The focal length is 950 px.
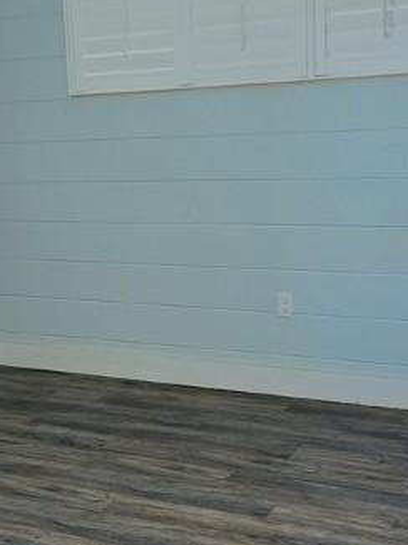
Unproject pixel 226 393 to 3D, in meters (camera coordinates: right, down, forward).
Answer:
(0.11, 0.61, 4.78)

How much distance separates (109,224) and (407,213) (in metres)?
1.51

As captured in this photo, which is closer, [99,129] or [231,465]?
[231,465]

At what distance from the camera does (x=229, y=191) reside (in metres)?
4.69

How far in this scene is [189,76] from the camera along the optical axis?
4665 millimetres

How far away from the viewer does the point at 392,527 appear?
3260 millimetres

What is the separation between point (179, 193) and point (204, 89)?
0.51 metres

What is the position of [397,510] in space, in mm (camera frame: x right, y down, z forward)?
(676, 840, 3390)

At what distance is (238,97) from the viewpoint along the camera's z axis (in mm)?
4602

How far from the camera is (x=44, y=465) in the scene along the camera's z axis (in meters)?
3.85

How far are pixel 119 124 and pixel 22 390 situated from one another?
1.45 meters

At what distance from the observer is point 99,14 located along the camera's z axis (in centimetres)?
482

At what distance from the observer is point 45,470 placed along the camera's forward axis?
3794mm

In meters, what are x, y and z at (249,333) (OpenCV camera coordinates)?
(0.22, 0.30, 4.76)

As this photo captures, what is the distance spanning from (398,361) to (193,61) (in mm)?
1704

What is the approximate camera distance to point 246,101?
4.59 meters

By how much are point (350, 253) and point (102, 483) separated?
5.32 ft

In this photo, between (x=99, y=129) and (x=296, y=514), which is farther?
(x=99, y=129)

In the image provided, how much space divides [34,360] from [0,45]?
5.61ft

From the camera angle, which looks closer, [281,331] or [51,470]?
[51,470]

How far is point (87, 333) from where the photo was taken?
16.8 ft
